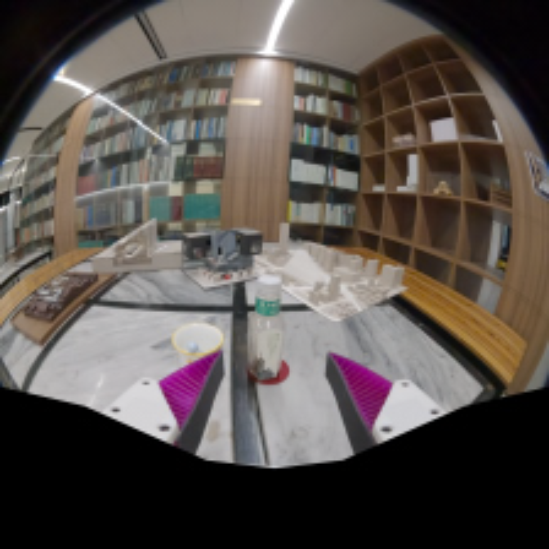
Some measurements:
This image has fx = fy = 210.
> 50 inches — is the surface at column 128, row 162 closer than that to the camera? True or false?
False
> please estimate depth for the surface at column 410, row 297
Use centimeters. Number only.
103.4
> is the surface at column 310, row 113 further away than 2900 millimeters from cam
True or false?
False
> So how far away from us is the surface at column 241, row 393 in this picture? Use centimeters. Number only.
35.8
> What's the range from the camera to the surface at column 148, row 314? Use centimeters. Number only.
57.8
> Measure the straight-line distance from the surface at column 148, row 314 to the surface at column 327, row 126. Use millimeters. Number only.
2765
